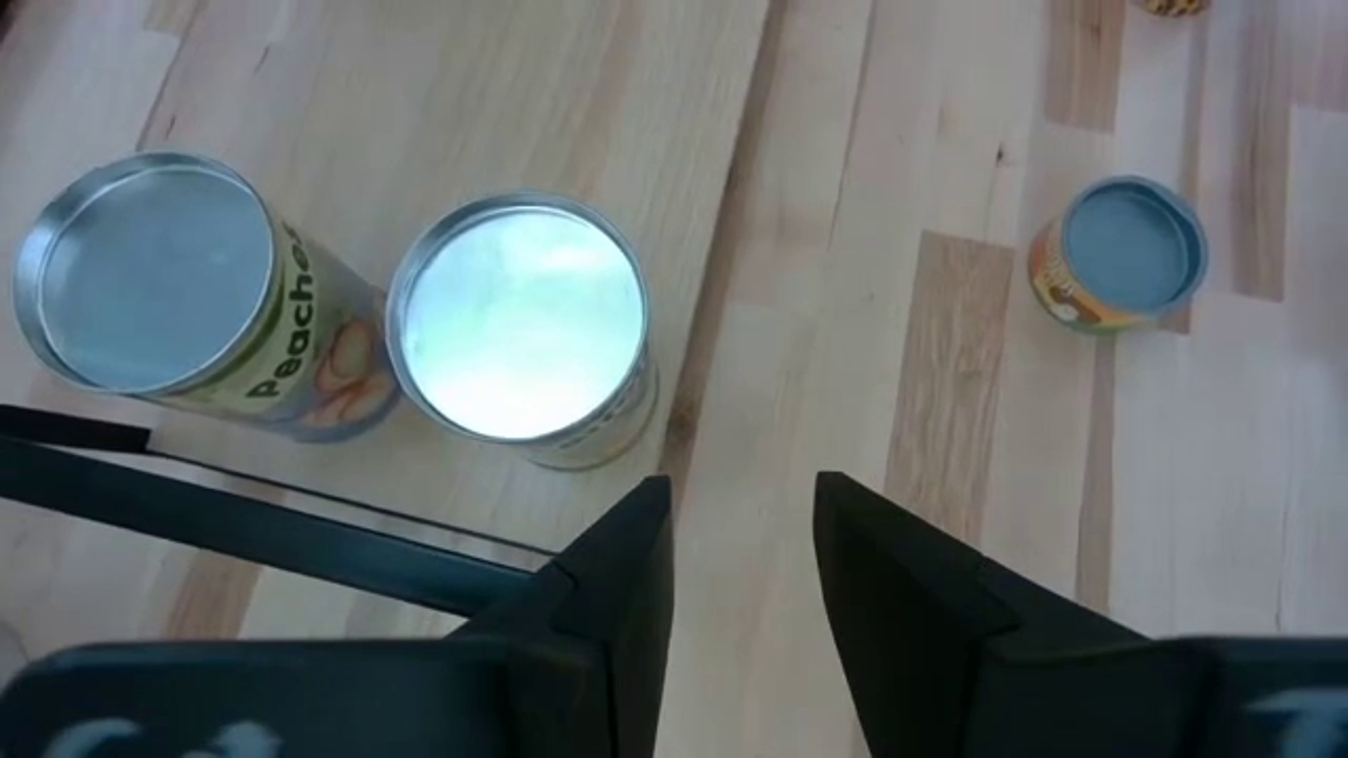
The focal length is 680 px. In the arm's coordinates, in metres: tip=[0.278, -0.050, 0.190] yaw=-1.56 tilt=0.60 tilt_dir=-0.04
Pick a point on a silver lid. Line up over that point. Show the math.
Silver lid: pixel (517, 297)
Spot straight below the gripper: (692, 540)
Offset right in the picture ≈ -0.051 m
Offset up in the picture ≈ 0.059 m
Picture right, in the arm's axes = (cos(yaw), sin(yaw)) = (cos(-1.56), sin(-1.56)) = (0.011, -1.000)
Picture up, in the arm's axes = (-sin(yaw), cos(yaw)) = (1.000, 0.011)
Move = offset right × picture right + offset up × picture up = -0.051 × (0.011, -1.000) + 0.059 × (1.000, 0.011) = (0.058, 0.052) m
Goal = tip + move = (0.278, -0.050) + (0.058, 0.052) = (0.336, 0.002) m
Length of the move = √(0.058² + 0.052²) = 0.078 m
Lined up before the move (within 0.02 m)? 0.078 ≥ 0.02, so no
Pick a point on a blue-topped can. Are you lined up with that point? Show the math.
Blue-topped can: pixel (1121, 251)
Spot straight below the gripper: (692, 540)
Offset right in the picture ≈ 0.194 m
Offset up in the picture ≈ 0.125 m
Picture right, in the arm's axes = (cos(yaw), sin(yaw)) = (cos(-1.56), sin(-1.56)) = (0.011, -1.000)
Picture up, in the arm's axes = (-sin(yaw), cos(yaw)) = (1.000, 0.011)
Move = offset right × picture right + offset up × picture up = 0.194 × (0.011, -1.000) + 0.125 × (1.000, 0.011) = (0.127, -0.193) m
Goal = tip + move = (0.278, -0.050) + (0.127, -0.193) = (0.405, -0.243) m
Length of the move = √(0.127² + (-0.193)²) = 0.231 m
Lined up (within 0.02 m)? 0.231 ≥ 0.02, so no
